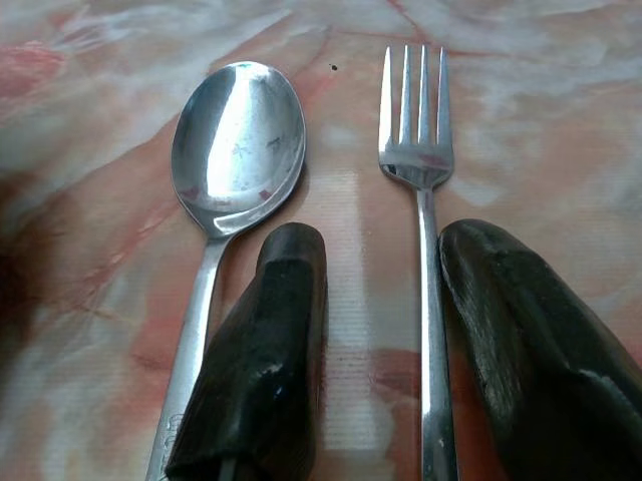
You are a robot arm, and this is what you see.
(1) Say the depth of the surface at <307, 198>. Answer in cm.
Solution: Maybe 12.3 cm.
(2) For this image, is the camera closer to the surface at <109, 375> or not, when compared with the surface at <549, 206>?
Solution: Yes.
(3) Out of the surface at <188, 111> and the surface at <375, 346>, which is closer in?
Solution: The surface at <375, 346>, it seems.
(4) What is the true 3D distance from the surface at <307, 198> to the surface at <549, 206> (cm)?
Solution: Just about 7.2 cm.
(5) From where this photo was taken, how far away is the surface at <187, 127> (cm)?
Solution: Looks like 12.7 cm.
